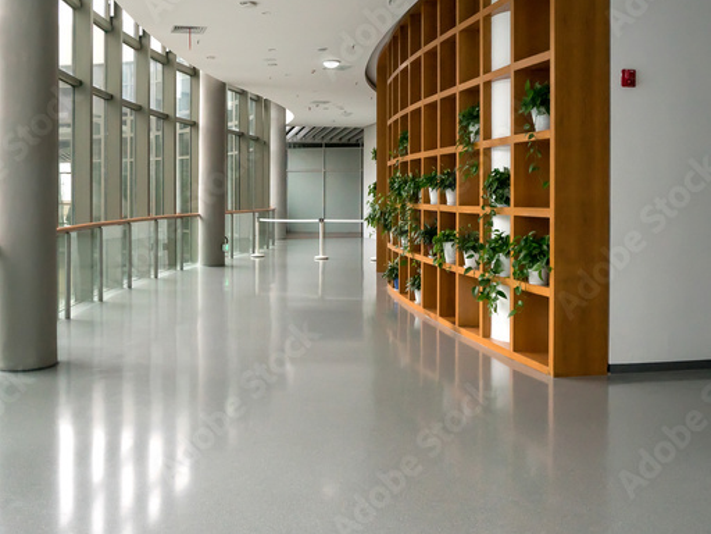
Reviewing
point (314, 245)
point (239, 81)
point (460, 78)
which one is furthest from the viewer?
point (314, 245)

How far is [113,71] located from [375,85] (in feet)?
17.0

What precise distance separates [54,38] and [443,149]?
388cm

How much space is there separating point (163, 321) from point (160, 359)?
2.00 meters

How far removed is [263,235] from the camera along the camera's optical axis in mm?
20253

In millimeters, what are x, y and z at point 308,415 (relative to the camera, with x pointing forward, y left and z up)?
(5146, 283, -877)

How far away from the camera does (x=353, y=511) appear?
11.9 ft

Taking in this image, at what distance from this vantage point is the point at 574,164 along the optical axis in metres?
6.07

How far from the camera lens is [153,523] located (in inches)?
134

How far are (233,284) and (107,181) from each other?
8.10 feet

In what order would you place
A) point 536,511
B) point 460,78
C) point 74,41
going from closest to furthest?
point 536,511 → point 460,78 → point 74,41

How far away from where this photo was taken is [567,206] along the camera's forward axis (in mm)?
6108

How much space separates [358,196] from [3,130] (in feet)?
81.5

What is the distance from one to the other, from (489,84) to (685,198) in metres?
1.91

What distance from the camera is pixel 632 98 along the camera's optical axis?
6.11 m

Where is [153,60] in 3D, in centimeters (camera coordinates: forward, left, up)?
(1359, 329, 336)

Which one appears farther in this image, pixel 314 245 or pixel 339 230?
pixel 339 230

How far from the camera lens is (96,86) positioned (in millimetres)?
10566

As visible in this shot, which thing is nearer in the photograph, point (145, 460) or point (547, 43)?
point (145, 460)

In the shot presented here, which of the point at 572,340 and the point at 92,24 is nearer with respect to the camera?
the point at 572,340

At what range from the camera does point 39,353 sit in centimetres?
625

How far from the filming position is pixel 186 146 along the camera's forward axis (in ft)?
51.6

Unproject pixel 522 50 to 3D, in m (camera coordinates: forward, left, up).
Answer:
(6.58, -1.28, 1.67)
